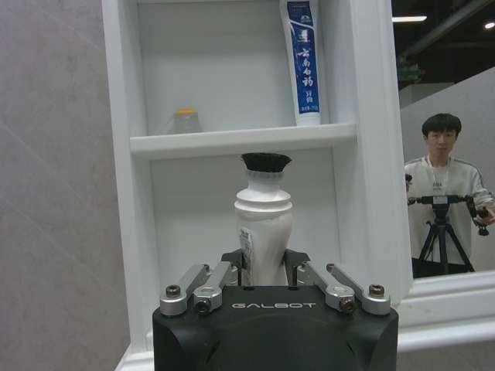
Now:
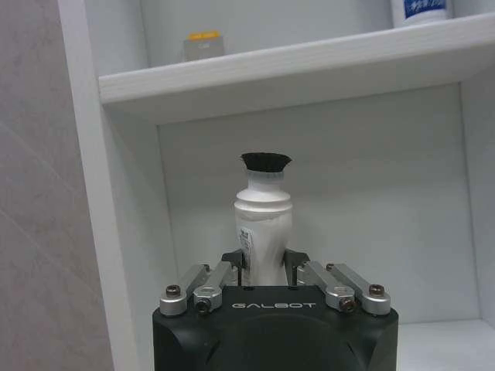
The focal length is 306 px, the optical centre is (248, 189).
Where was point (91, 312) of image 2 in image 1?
[91, 288]
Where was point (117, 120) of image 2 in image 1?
[136, 161]
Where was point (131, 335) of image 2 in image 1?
[140, 286]
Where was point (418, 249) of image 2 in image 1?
[309, 243]
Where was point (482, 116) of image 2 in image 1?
[340, 168]
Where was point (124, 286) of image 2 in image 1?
[137, 257]
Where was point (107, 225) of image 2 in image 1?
[130, 221]
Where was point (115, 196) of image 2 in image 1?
[135, 205]
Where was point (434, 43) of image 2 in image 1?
[305, 136]
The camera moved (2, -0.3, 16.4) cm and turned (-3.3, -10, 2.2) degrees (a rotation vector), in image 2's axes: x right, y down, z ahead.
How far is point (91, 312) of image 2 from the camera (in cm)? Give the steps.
Same point in image 1: (91, 288)
Lens distortion: small
Corrected for the turn = (91, 288) rotated by (3.3, 10, -2.2) degrees = (159, 267)
Disparity in x = 159 - 91 = 68 px
Pixels from centre = 159 - 248 = -89 px
Depth = (focal length * move right - pixels from centre * move ahead) / disparity = (306 * 2 - (-89) * 16.4) / 68 = (612 - (-1459.6)) / 68 = 2071.6 / 68 = 30.5 cm
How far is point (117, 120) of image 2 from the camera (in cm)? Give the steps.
Same point in image 1: (136, 161)
Lens distortion: small
Corrected for the turn = (136, 161) rotated by (3.3, 10, -2.2) degrees = (192, 148)
Disparity in x = 192 - 117 = 75 px
Pixels from centre = 192 - 248 = -56 px
Depth = (focal length * move right - pixels from centre * move ahead) / disparity = (306 * 2 - (-56) * 16.4) / 75 = (612 - (-918.4)) / 75 = 1530.4 / 75 = 20.4 cm
